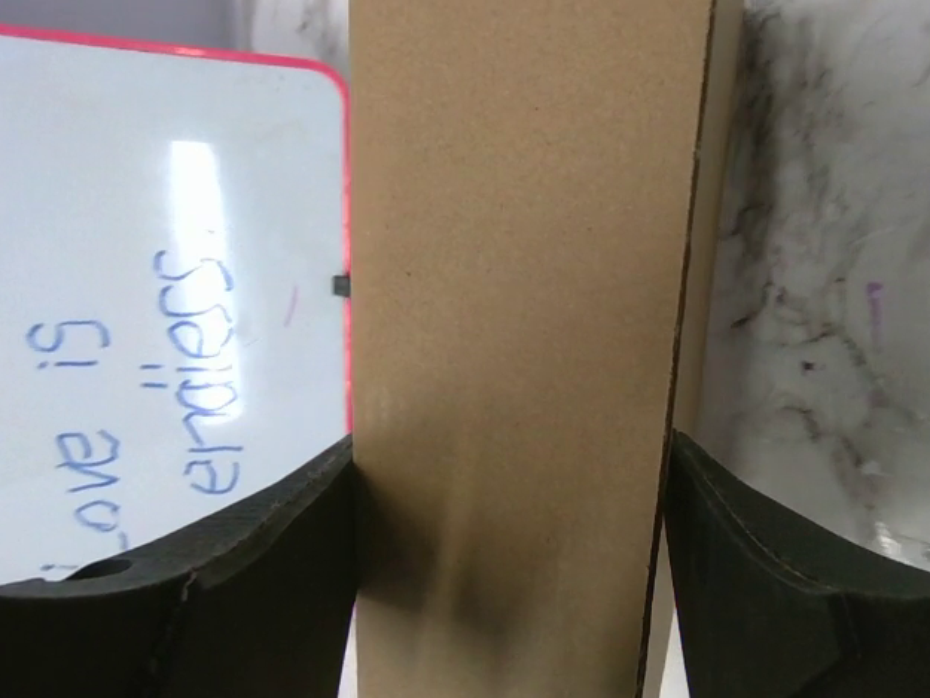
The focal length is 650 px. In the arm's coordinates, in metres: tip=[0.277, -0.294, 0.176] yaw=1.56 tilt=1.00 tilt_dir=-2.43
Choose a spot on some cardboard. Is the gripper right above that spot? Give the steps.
Cardboard: pixel (534, 152)
Where the gripper would land: (516, 446)
Offset right in the image ≈ 0.025 m
Offset up in the image ≈ 0.061 m
Image right, in the arm's axes = (cos(yaw), sin(yaw)) = (cos(1.56), sin(1.56)) = (0.011, 1.000)
Image up, in the arm's axes = (-sin(yaw), cos(yaw)) = (-1.000, 0.011)
Move = offset right × image right + offset up × image up = 0.025 × (0.011, 1.000) + 0.061 × (-1.000, 0.011) = (-0.061, 0.026) m
Goal = tip + move = (0.277, -0.294) + (-0.061, 0.026) = (0.216, -0.268) m
Distance to move = √((-0.061)² + 0.026²) = 0.066 m
Lined up (within 0.02 m)? 0.066 ≥ 0.02, so no
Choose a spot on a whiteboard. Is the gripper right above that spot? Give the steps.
Whiteboard: pixel (131, 170)
Where the gripper would land: (516, 446)
Offset right in the image ≈ -0.362 m
Offset up in the image ≈ 0.091 m
Image right, in the arm's axes = (cos(yaw), sin(yaw)) = (cos(1.56), sin(1.56)) = (0.011, 1.000)
Image up, in the arm's axes = (-sin(yaw), cos(yaw)) = (-1.000, 0.011)
Move = offset right × image right + offset up × image up = -0.362 × (0.011, 1.000) + 0.091 × (-1.000, 0.011) = (-0.095, -0.361) m
Goal = tip + move = (0.277, -0.294) + (-0.095, -0.361) = (0.182, -0.655) m
Distance to move = √((-0.095)² + (-0.361)²) = 0.373 m
Lined up (within 0.02 m)? 0.373 ≥ 0.02, so no
